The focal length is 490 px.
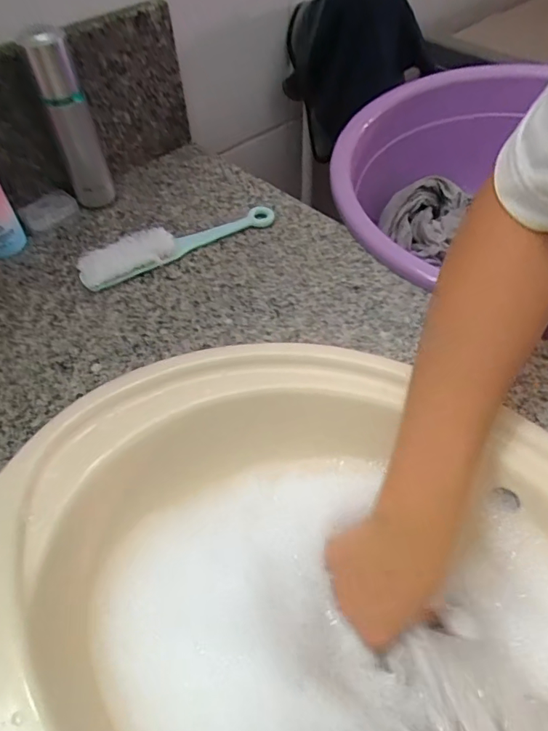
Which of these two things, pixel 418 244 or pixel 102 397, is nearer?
pixel 102 397

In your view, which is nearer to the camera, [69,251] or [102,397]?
[102,397]

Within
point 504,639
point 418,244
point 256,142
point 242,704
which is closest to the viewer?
point 242,704

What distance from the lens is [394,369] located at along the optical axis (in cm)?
39.0

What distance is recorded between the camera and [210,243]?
509 mm

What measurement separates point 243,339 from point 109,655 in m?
0.252

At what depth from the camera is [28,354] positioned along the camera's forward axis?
0.427m

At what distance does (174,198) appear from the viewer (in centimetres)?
56.3

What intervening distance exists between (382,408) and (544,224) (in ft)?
0.552

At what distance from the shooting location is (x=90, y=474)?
351 millimetres

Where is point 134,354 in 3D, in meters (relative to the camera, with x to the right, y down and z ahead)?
(-0.122, -0.009, 0.425)

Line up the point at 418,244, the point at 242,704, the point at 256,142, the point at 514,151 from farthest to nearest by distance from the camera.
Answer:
the point at 256,142 → the point at 418,244 → the point at 242,704 → the point at 514,151

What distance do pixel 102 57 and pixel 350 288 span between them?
0.356 metres

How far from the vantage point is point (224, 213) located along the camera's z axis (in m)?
0.540

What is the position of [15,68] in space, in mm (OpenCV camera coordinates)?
(-238, -273, 448)

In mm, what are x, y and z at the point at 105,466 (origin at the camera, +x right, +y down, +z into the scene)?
(-123, 74, 357)

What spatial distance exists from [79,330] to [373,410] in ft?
0.886

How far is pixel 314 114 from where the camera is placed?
0.769m

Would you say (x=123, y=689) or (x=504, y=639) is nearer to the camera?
(x=123, y=689)

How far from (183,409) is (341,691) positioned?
0.223 meters

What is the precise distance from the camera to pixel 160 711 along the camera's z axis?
0.294m

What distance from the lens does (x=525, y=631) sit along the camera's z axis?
33.8cm

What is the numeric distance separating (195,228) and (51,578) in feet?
1.191
